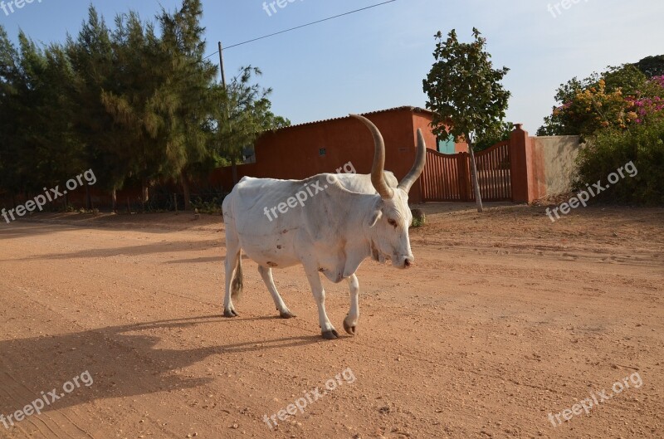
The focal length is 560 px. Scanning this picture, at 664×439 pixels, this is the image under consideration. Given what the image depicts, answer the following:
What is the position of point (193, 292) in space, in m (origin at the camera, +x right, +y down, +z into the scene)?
(-2.00, 1.06, 8.07)

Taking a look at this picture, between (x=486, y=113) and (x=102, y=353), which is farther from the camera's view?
(x=486, y=113)

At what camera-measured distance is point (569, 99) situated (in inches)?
899

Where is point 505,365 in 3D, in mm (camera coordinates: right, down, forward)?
(1412, 1192, 4543)

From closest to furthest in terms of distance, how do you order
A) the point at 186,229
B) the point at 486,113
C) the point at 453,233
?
1. the point at 453,233
2. the point at 486,113
3. the point at 186,229

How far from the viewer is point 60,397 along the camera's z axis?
457 centimetres

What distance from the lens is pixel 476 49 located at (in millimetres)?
14664

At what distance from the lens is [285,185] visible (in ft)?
20.2

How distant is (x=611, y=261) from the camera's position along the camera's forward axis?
852cm

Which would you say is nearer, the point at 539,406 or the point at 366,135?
the point at 539,406

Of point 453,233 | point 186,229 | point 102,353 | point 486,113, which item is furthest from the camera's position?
point 186,229

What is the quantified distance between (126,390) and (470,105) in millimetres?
12252

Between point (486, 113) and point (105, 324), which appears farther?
point (486, 113)

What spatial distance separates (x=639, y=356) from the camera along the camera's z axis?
178 inches

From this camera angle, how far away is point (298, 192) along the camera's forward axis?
5840 millimetres

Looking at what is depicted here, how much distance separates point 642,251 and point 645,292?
283 centimetres

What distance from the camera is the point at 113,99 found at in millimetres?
20891

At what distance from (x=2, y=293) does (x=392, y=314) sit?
6283 mm

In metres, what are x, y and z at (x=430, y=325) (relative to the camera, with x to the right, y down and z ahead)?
(1.02, 1.11, 5.80)

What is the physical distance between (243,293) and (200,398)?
3.48 metres

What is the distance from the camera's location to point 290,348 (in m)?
5.35

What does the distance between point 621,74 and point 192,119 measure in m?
17.1

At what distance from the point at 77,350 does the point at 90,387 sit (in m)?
1.09
